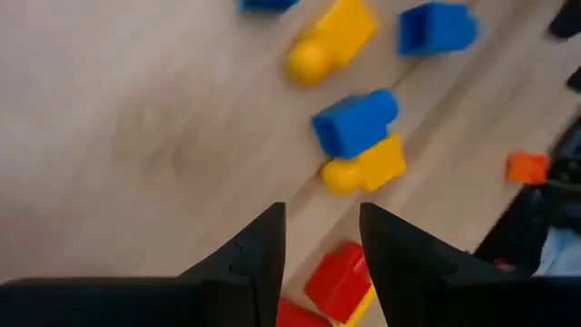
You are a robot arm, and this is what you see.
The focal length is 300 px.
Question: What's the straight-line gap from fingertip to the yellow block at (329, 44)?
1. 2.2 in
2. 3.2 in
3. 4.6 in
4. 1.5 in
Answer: 3. 4.6 in

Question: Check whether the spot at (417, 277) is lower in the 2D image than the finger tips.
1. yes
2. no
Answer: 1. yes

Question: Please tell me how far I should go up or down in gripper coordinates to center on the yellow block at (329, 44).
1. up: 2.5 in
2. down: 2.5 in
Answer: 1. up: 2.5 in

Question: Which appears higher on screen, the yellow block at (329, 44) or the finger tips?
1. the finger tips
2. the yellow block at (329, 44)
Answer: 2. the yellow block at (329, 44)

